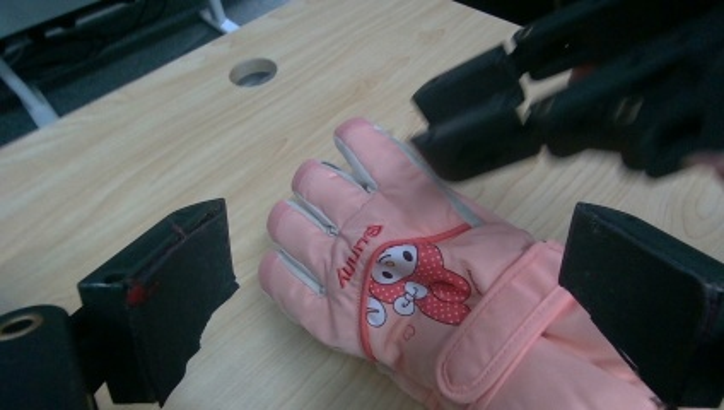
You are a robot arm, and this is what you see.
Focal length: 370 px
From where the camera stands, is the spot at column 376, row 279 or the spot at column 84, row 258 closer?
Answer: The spot at column 376, row 279.
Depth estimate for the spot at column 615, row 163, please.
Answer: 29.2 centimeters.
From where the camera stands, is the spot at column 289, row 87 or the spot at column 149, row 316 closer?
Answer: The spot at column 149, row 316.
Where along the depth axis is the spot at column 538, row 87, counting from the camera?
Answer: 31.9 centimeters.
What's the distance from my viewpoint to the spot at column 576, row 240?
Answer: 8.8 centimeters.
